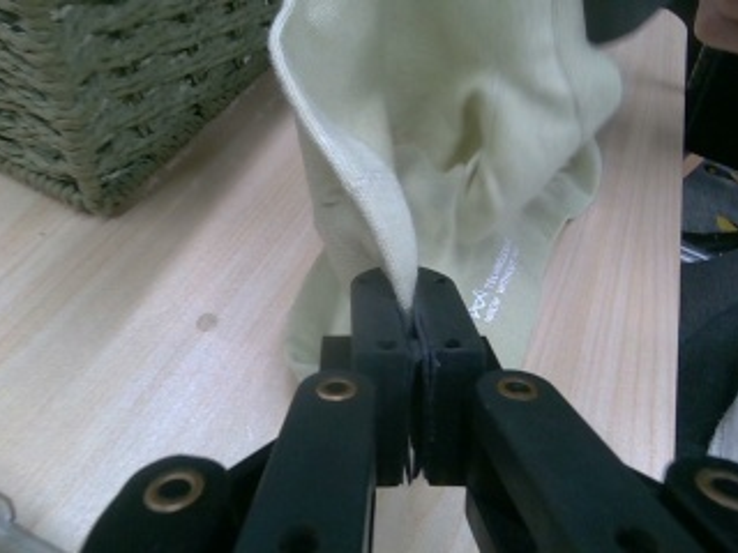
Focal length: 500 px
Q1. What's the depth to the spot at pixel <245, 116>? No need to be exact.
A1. That's 207 mm.

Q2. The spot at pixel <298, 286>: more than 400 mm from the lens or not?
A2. No

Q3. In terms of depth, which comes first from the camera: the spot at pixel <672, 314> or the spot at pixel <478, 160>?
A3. I'd say the spot at pixel <478, 160>.

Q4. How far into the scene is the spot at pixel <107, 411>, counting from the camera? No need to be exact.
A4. The depth is 130 mm.

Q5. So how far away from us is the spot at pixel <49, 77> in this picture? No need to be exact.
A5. I'd estimate 120 mm.

